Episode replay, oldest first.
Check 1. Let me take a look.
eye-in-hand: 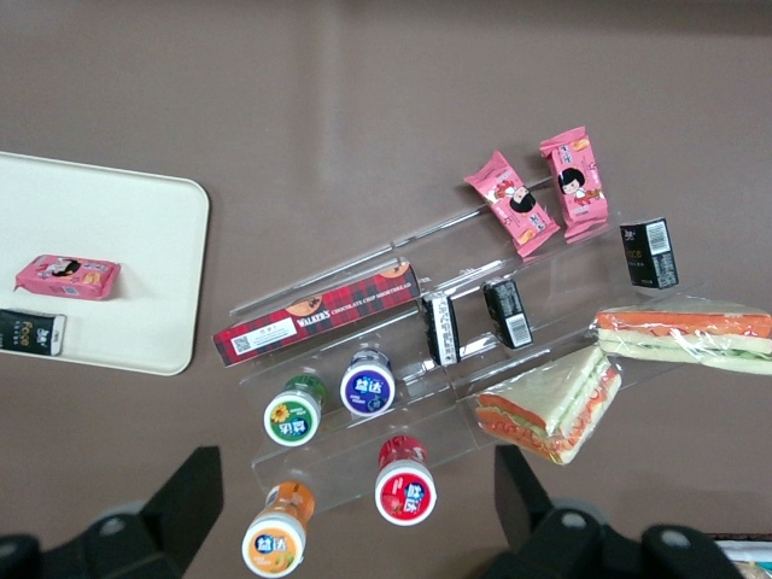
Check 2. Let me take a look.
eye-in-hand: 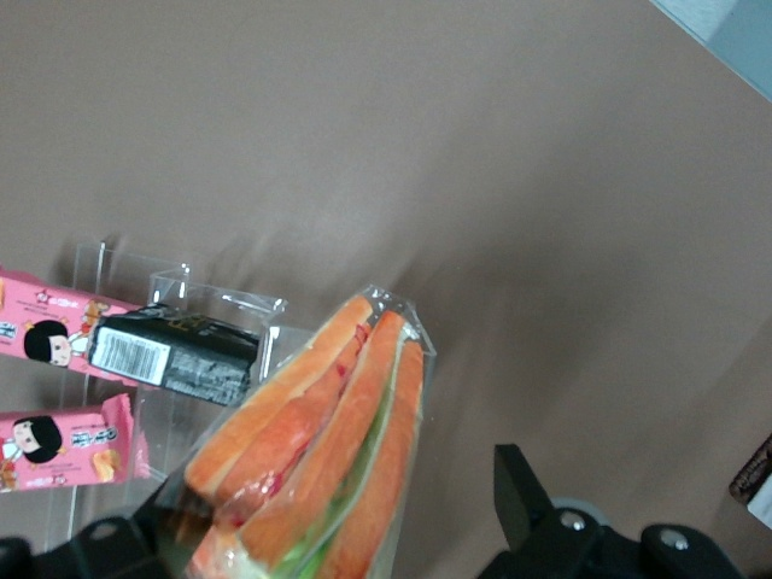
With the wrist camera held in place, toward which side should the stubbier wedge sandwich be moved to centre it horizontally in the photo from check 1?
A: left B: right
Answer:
A: left
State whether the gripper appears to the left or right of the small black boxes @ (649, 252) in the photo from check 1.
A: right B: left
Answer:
B: left
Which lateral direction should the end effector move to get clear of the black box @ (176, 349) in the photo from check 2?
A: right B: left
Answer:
A: right
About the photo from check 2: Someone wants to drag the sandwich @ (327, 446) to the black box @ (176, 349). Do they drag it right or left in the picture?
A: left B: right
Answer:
A: left
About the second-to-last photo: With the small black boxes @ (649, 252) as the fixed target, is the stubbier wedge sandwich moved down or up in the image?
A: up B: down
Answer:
A: up
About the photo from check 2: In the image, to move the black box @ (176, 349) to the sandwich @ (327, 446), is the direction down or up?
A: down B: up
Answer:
A: down
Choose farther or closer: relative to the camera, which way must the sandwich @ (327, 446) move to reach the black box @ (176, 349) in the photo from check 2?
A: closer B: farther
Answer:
B: farther
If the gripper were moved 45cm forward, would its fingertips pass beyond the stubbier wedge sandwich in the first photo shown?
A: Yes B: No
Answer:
A: Yes
